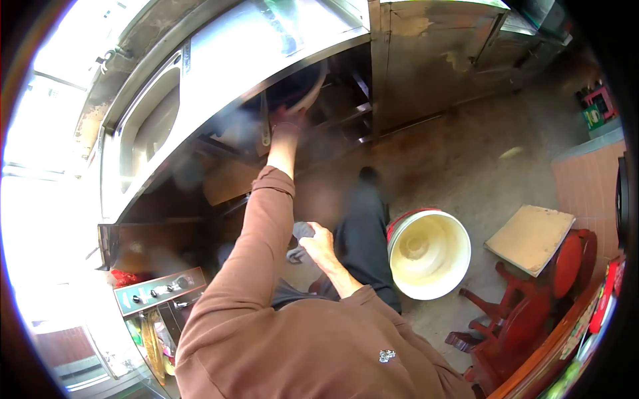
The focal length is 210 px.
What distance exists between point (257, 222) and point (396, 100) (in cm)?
87.7

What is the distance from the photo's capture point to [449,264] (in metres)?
0.673

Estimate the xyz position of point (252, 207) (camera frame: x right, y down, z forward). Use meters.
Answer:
(-0.108, 0.009, 0.340)

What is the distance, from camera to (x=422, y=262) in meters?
0.821

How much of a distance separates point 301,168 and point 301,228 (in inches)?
21.63

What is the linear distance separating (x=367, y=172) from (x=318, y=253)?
589 millimetres

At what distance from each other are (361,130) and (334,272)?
685mm

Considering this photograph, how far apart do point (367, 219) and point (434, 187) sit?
2.012ft

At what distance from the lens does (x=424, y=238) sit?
840mm

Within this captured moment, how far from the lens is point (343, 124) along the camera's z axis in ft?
2.977

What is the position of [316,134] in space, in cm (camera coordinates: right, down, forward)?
(0.3, -33.0, 96.4)

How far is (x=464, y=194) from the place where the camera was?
806 mm

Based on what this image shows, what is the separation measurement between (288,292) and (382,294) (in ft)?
0.818

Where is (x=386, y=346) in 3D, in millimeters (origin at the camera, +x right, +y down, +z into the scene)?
(93, 189, 208)

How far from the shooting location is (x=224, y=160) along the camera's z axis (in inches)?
38.20

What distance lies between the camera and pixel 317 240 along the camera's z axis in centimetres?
47.7

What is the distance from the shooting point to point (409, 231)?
2.854 feet

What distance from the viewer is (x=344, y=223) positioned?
1.584 ft
